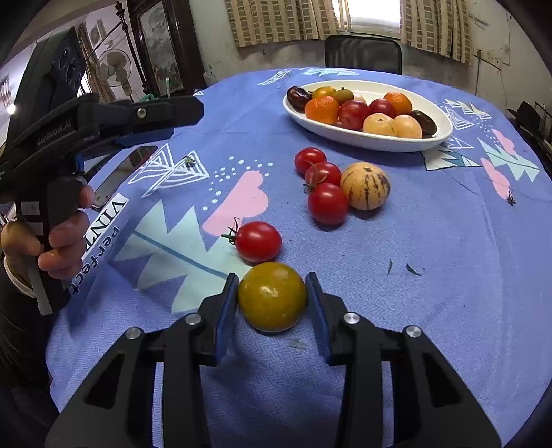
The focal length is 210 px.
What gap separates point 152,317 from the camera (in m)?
0.13

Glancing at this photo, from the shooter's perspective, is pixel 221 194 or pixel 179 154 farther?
pixel 179 154

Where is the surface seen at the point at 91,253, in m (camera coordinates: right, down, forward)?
(-0.222, 0.035, 0.187)

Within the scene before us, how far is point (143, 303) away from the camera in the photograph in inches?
5.56

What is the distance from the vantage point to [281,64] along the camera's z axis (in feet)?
3.79

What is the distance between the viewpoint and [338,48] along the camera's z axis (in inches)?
31.54

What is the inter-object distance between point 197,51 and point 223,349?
5.983ft

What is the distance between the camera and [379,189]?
0.468 ft

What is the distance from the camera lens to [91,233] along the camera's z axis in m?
0.20

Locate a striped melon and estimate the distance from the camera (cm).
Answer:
[365, 186], 14.4 cm

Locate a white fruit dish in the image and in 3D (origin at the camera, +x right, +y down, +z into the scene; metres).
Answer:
(366, 140), at (0.092, -0.085, 0.185)

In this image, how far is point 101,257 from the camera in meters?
0.18

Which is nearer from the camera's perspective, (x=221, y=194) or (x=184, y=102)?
(x=184, y=102)

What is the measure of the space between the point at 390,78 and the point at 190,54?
1451 mm

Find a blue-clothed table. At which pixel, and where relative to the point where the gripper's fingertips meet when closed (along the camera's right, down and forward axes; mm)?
(449, 276), offset (128, 1, -16)

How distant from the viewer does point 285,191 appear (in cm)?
19.9

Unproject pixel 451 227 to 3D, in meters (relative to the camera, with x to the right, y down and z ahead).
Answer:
(0.154, 0.002, 0.136)

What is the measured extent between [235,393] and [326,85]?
44.5 cm

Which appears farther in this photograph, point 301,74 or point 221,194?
point 301,74

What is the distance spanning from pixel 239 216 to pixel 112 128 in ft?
0.42
